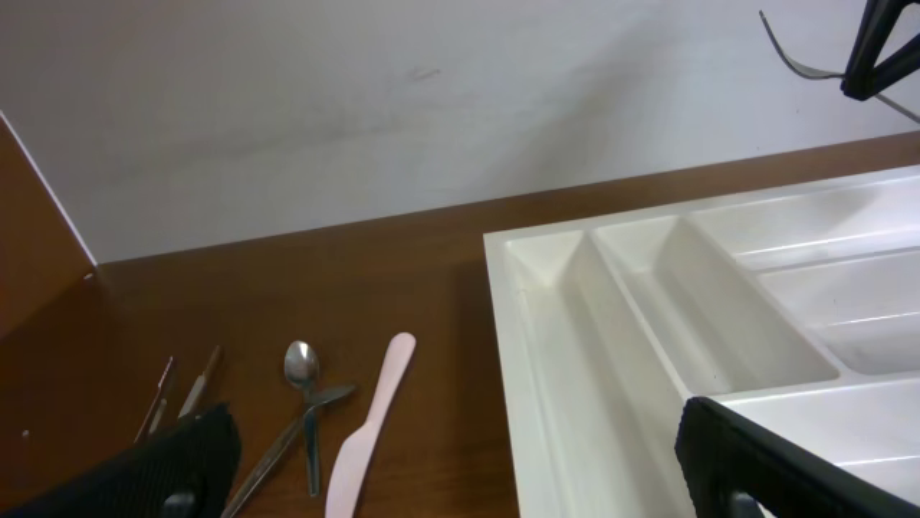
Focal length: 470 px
in the photo, does the pink knife at (352, 459) have to go down or up to get to the spoon at (302, 361)? -> Up.
Which lateral side of the pink knife at (352, 459), as seen in the photo, are the fingertips on? -> Right.
Looking at this shot, is the spoon at (302, 361) on the left side of the fingertips? Yes or no? -> Yes.
